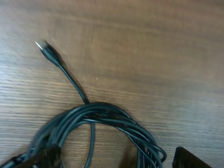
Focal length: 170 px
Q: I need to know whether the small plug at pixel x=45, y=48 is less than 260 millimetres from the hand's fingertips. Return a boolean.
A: true
